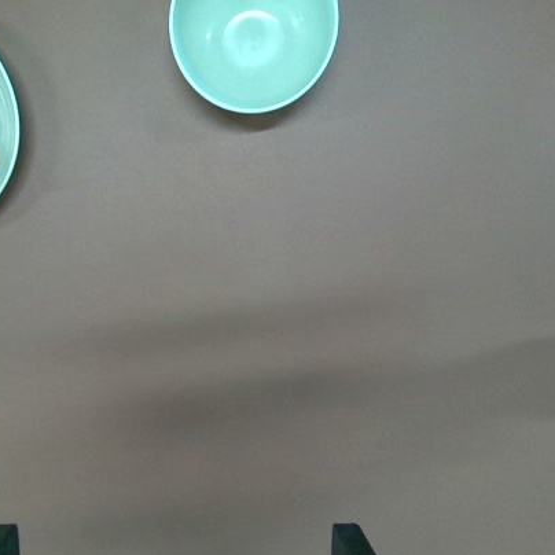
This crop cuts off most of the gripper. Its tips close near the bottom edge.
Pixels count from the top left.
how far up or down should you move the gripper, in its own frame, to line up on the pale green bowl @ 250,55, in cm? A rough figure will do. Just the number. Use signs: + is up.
28

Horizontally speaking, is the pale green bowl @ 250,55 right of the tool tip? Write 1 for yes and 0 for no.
1

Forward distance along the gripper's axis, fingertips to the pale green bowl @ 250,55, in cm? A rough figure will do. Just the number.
33

